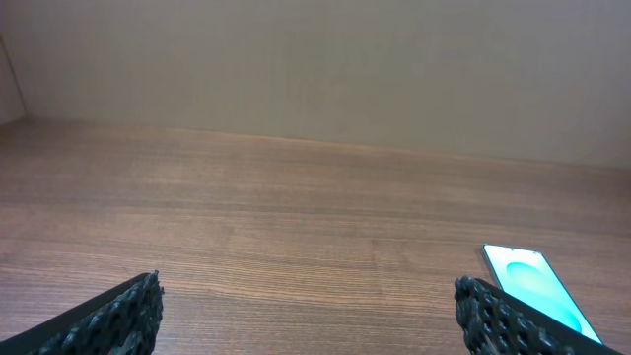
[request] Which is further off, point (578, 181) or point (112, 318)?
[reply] Point (578, 181)
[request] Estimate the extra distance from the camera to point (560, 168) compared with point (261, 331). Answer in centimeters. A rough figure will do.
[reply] About 36 cm
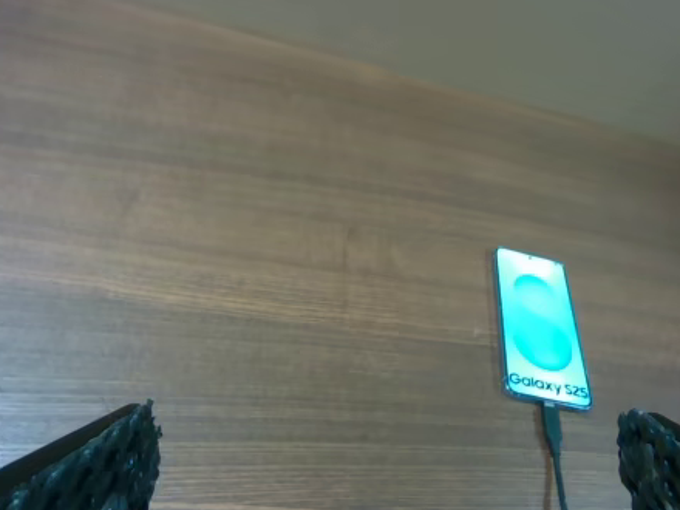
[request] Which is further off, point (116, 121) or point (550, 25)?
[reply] Point (550, 25)
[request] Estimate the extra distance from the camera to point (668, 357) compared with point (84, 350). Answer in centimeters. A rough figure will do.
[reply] About 10 cm
